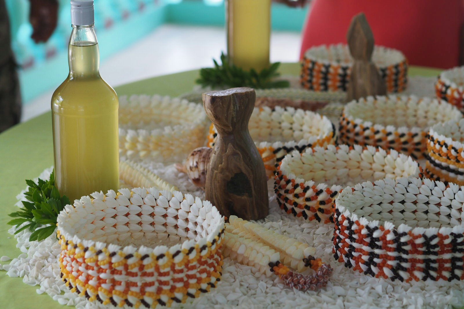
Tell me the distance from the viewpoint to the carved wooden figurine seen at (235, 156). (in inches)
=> 41.8 inches
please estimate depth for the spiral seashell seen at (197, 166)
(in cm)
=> 116.0 centimetres
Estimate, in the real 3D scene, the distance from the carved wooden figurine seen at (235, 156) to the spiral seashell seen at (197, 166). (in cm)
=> 11.3 centimetres
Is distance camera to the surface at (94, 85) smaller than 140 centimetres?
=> yes
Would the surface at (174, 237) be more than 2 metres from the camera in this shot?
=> no
